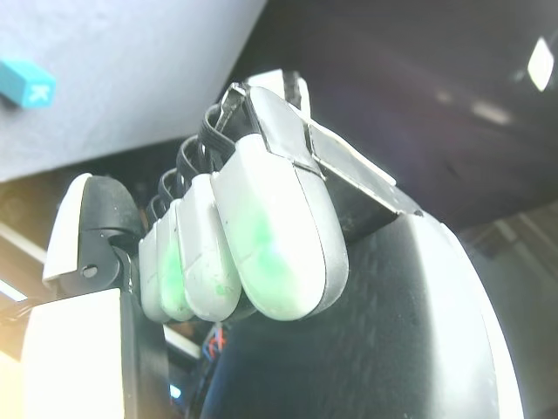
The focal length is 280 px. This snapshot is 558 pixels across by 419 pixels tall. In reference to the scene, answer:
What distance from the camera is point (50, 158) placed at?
36.4 cm

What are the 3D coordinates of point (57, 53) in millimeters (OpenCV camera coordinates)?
(-243, -168, 283)

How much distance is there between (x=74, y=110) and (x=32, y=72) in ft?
0.34

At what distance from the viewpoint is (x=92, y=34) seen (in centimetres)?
30.3

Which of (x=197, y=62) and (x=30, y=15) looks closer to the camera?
(x=30, y=15)

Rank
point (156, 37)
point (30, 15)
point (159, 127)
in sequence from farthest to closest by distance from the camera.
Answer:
point (159, 127) → point (156, 37) → point (30, 15)

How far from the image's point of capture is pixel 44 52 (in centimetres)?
27.0

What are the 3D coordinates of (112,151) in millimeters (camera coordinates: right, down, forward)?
(-310, -112, 479)

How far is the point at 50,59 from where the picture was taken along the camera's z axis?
0.28m

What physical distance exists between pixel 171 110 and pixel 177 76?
8.1cm

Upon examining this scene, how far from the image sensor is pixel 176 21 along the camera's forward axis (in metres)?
0.41

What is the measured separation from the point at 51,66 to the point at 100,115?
116mm

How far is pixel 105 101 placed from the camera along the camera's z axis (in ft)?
1.27

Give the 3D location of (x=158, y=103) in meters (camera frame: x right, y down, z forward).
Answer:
(-0.245, -0.204, 0.506)

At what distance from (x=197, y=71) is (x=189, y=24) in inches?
4.65

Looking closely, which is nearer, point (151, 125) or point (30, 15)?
point (30, 15)

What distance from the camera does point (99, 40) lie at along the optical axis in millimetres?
316

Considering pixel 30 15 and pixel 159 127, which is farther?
pixel 159 127

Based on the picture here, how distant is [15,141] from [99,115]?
11.7cm

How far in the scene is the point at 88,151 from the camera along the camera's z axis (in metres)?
0.42

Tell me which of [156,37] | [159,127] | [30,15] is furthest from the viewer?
[159,127]

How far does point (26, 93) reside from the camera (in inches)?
9.68

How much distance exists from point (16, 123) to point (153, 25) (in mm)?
206
